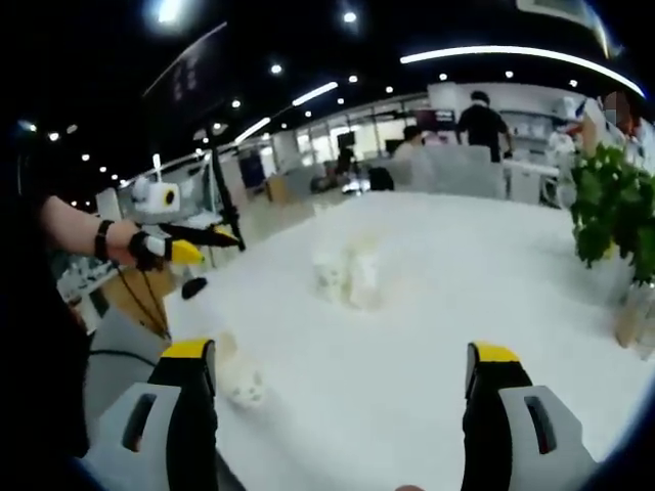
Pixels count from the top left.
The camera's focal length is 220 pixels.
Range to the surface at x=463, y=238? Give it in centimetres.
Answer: 54.3 centimetres
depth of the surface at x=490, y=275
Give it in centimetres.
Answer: 37.5 centimetres
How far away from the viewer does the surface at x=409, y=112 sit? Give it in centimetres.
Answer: 446.0 centimetres
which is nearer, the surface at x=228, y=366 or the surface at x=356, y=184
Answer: The surface at x=228, y=366
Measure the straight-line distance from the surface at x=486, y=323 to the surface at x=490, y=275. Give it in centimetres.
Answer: 14.6 centimetres
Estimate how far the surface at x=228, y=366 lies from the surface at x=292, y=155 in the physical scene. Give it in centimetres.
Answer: 577.7 centimetres
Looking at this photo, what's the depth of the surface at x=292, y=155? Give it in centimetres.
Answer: 523.7 centimetres
